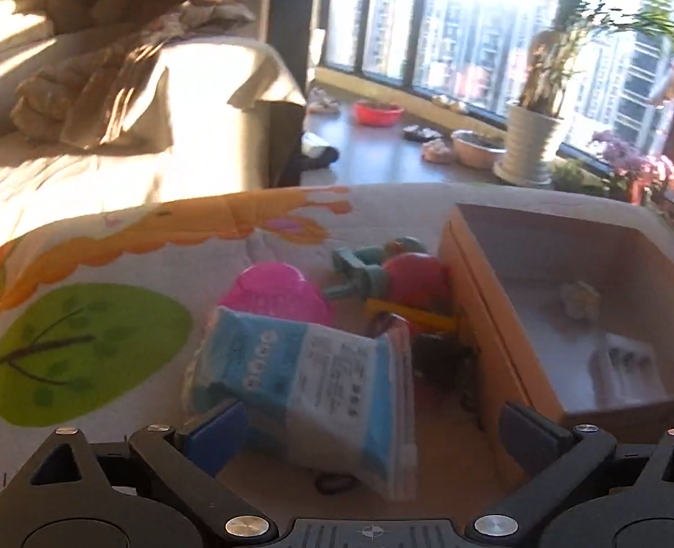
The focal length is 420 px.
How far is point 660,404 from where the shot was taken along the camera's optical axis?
0.479ft

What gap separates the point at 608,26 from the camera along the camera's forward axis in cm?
146.7

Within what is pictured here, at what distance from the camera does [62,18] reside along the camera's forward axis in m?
0.962

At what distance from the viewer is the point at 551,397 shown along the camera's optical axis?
0.155 m

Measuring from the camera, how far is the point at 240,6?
0.925m

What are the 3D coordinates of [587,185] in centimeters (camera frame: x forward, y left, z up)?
(168.2, -114.7, 43.2)

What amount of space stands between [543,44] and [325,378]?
2.109 meters

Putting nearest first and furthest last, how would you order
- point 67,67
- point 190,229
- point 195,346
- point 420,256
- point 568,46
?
point 195,346 → point 420,256 → point 190,229 → point 67,67 → point 568,46

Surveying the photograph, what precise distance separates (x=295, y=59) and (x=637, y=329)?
4.489 feet

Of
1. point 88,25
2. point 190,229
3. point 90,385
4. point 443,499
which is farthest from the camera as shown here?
point 88,25

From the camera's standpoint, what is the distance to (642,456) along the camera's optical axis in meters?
0.069

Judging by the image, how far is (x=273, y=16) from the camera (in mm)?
1111

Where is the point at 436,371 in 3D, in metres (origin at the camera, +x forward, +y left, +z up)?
(0.234, -0.057, -0.056)

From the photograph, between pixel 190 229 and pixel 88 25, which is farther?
pixel 88 25

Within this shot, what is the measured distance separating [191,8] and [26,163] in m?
0.543

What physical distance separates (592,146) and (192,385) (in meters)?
1.843

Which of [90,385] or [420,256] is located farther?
[420,256]

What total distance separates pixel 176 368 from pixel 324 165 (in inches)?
71.71

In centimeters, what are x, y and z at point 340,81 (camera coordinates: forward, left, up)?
(349.4, -0.3, 171.0)

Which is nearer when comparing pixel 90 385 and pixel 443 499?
pixel 443 499

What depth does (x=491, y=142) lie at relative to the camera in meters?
2.264

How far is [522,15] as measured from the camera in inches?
84.27

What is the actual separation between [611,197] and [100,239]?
70.26 inches
